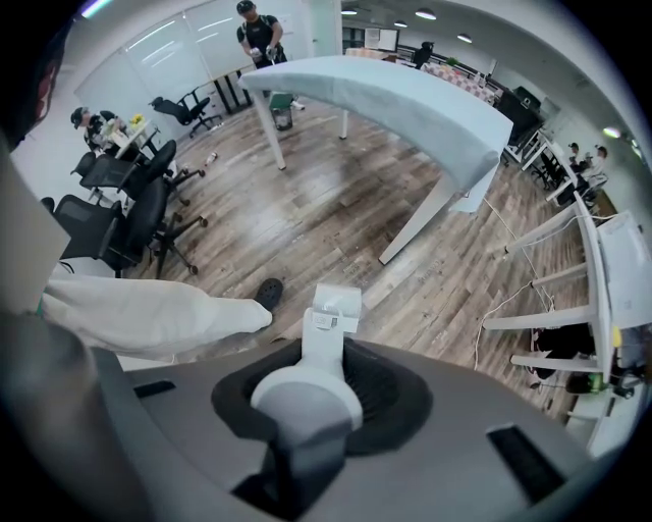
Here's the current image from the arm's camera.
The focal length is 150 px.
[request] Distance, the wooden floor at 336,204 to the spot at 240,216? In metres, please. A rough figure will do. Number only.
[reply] 0.69
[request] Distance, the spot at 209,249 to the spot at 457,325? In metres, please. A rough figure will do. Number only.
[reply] 1.71
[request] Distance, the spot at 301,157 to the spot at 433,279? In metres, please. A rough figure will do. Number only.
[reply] 1.37
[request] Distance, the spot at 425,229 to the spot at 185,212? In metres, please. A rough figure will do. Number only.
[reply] 1.96
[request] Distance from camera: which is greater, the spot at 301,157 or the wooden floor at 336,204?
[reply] spot at 301,157
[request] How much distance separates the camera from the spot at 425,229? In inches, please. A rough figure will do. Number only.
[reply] 36
